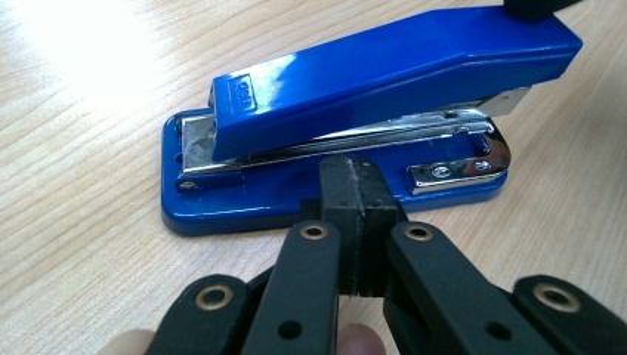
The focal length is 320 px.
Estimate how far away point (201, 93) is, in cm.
14.5
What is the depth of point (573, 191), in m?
0.141
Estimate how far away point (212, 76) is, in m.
0.153
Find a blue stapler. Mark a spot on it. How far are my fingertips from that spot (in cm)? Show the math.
Where the fingertips would meet: at (340, 199), depth ~ 11.4 cm
Blue stapler: at (391, 95), depth ~ 9.0 cm
Ahead = object depth - fingertip depth = 9.0 - 11.4 = -2.4 cm
Right of the fingertips ~ 1.2 cm
Down from the fingertips ~ -3.0 cm
Distance = sqrt(ahead**2 + right**2 + down**2) = sqrt((-2.4)**2 + 1.2**2 + (-3.0)**2) = 4.0 cm
